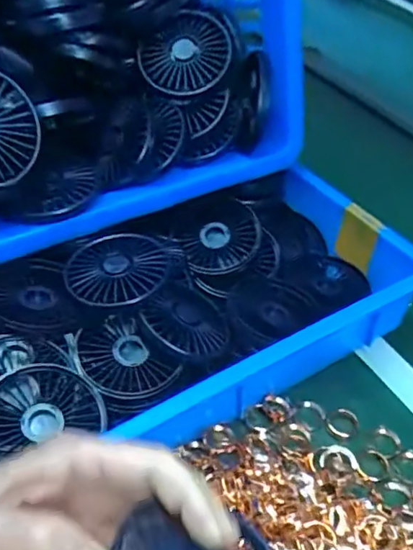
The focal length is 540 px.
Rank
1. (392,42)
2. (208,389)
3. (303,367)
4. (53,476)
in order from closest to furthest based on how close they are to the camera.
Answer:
(53,476) < (208,389) < (303,367) < (392,42)

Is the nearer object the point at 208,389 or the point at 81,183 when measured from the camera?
the point at 208,389

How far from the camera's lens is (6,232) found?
0.46 meters

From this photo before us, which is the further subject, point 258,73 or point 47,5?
point 258,73

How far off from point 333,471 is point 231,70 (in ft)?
1.27

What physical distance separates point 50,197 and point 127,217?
6.7 cm

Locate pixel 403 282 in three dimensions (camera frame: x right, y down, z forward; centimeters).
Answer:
(17.5, 0.7, 47.3)

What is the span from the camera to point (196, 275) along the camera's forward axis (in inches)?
20.40

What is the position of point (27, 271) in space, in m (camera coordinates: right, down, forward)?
(-0.151, -0.001, 0.468)

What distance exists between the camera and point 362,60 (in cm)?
129.8

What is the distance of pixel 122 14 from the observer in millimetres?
551

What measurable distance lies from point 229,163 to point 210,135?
3.1 centimetres

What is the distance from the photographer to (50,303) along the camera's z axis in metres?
0.45

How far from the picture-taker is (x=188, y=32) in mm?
548

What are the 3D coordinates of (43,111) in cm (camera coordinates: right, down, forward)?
(-13.2, -13.0, 47.1)

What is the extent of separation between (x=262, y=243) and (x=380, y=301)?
132 mm

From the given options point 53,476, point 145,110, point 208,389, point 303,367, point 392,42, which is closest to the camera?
point 53,476

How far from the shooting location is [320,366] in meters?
0.48

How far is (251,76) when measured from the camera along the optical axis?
1.799 ft

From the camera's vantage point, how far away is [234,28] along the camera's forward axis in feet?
1.85

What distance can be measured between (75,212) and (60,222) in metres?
0.01

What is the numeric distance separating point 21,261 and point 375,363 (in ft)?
1.09

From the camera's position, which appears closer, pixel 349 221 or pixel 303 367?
pixel 303 367
